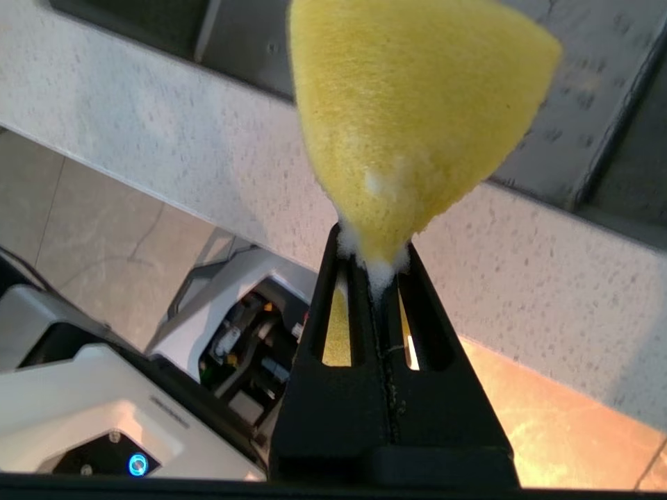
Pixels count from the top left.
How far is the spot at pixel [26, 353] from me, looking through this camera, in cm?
It's 38.8 centimeters away.
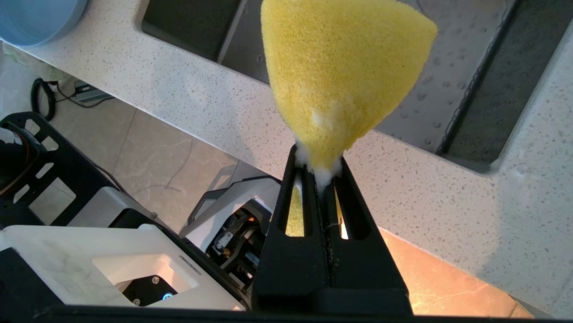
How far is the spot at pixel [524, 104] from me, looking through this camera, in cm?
It's 31.0 centimeters away.
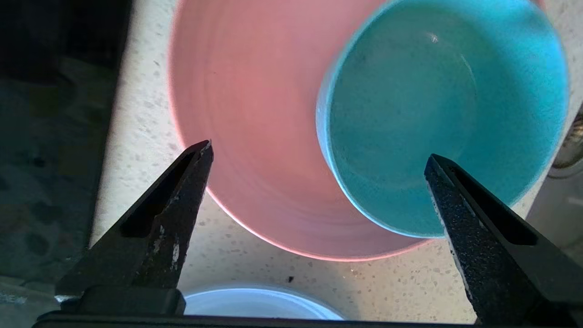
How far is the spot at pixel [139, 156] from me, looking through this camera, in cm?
It's 17.2 centimeters away.
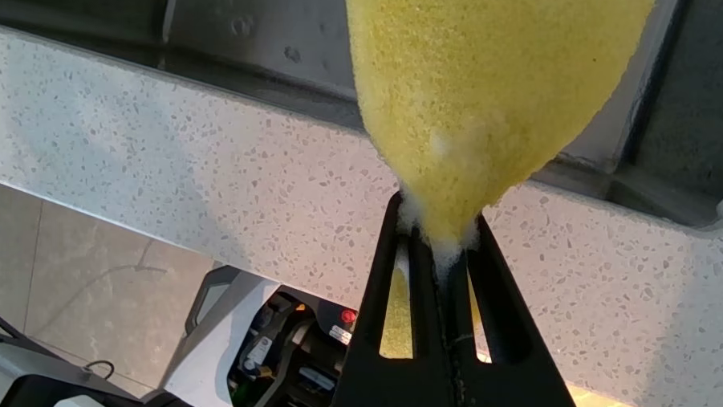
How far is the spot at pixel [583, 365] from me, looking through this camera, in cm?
It's 27.9 centimeters away.
